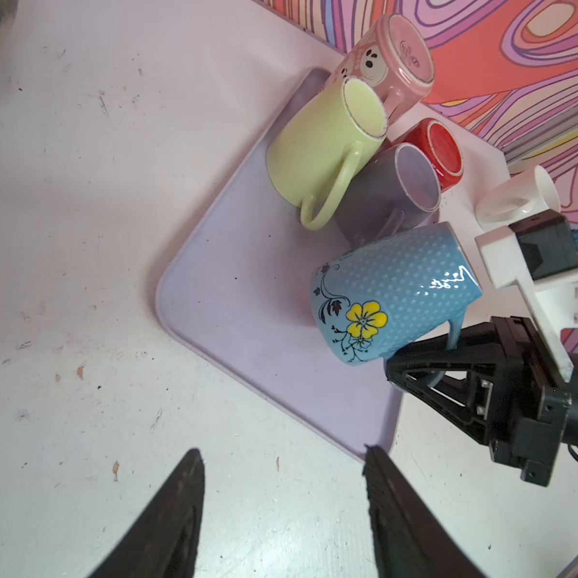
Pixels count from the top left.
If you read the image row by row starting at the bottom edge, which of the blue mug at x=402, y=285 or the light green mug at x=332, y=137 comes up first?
the blue mug
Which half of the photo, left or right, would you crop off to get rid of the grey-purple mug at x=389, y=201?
right
